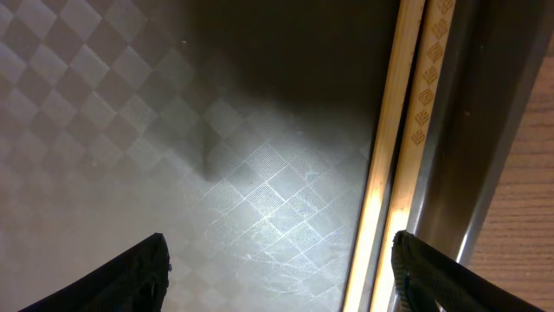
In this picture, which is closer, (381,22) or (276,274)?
(381,22)

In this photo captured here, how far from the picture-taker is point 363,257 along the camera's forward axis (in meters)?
0.127

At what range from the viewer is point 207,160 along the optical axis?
0.120 meters

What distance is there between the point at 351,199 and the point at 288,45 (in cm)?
6.7

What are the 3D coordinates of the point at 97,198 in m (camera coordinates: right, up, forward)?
(-0.085, -0.021, 0.134)

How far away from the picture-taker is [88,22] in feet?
0.345

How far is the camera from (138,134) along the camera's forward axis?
12.0cm

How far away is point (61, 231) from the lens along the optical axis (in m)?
0.144

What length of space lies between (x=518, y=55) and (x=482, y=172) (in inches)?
1.68

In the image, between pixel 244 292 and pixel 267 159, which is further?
pixel 244 292

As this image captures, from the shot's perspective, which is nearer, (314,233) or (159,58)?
(159,58)

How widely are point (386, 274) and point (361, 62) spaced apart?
9.4cm

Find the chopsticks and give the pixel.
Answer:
[409,160]

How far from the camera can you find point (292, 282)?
5.46 inches

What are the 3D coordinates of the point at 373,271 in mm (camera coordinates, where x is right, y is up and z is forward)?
(46, -55, 131)

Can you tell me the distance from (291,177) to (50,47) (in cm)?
10.9

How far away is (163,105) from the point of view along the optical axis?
0.373 feet

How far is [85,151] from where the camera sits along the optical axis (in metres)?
0.125
